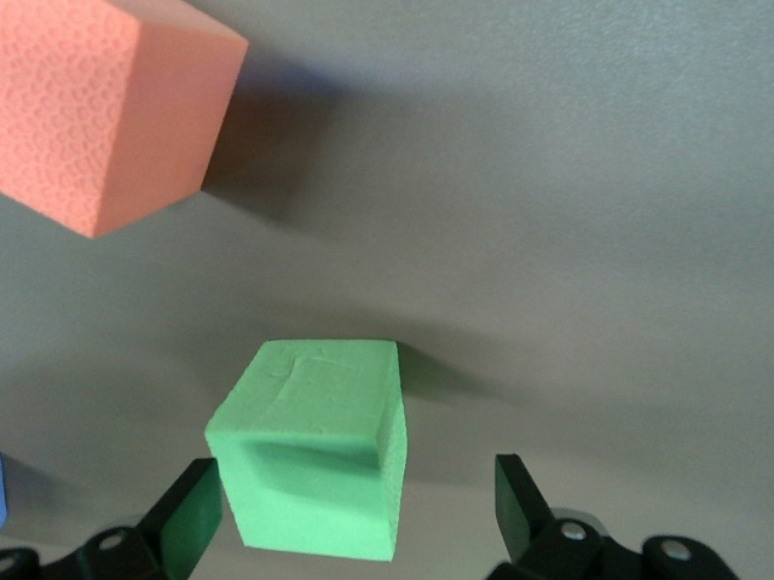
From this vantage point, how far off is the green block at x=315, y=467?

~6.0 inches.

lateral/vertical alignment correction for the orange-red block at x=104, y=109

2.3 inches left / 4.3 inches up.

Which side of the fingers is the green block at x=315, y=467 on, and how far over?

0.5 inches left.

